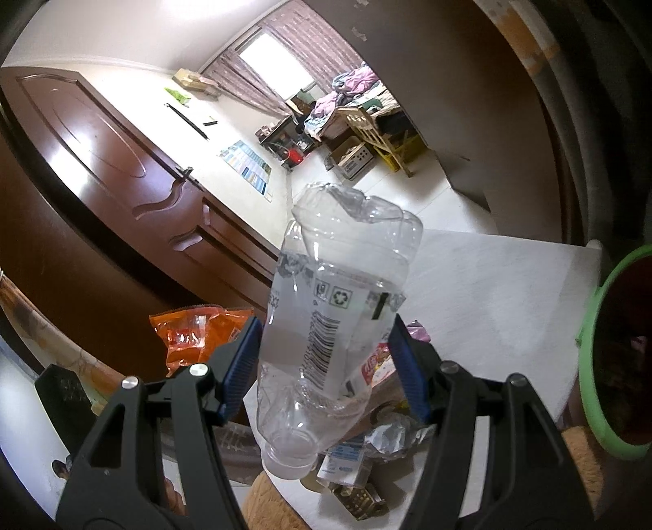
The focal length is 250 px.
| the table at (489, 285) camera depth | 12.0 inches. |
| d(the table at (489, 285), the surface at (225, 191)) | 66.7 inches. |
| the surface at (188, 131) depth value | 68.2 inches. |
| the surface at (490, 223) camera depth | 34.4 inches. |
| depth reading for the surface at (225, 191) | 64.1 inches. |
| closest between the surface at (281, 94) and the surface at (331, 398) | The surface at (331, 398). |
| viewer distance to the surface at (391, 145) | 54.1 inches. |
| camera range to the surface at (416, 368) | 3.1 inches. |
